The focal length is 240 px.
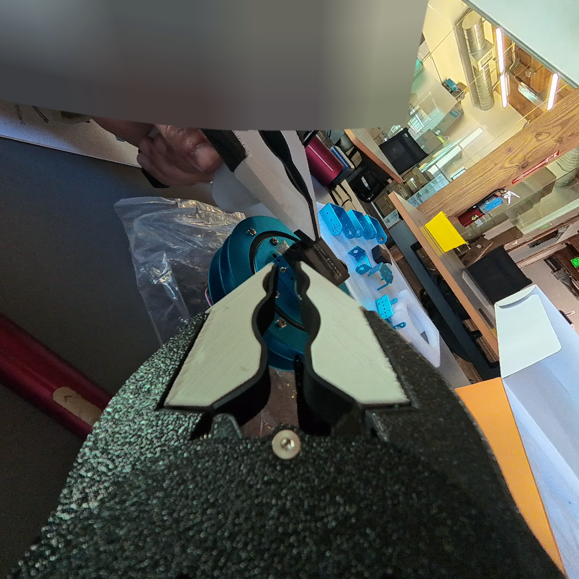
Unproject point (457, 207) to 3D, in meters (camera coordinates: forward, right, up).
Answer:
(2.175, 1.500, 0.739)

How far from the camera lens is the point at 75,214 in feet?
0.576

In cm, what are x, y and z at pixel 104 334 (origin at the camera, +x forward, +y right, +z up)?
(15.0, -11.4, -2.8)

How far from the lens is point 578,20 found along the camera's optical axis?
263.5 cm

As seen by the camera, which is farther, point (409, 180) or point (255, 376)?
point (409, 180)

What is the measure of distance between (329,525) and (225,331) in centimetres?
5.9

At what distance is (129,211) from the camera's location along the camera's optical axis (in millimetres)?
192

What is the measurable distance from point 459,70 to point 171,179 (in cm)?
511.2

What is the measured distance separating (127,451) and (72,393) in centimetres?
9.1

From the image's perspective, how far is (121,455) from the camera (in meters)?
0.053

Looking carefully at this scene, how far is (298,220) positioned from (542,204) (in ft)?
18.816

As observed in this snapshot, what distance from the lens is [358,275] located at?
432 millimetres

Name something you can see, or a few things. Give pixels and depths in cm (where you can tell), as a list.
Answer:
- clear plastic bag (166, 244)
- servo (329, 263): 16.8 cm

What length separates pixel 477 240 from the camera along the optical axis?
392.6 cm

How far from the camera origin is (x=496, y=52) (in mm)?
3177

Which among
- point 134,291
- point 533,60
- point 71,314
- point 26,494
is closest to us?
point 26,494

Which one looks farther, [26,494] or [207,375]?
[26,494]

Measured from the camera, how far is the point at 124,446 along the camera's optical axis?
0.180ft
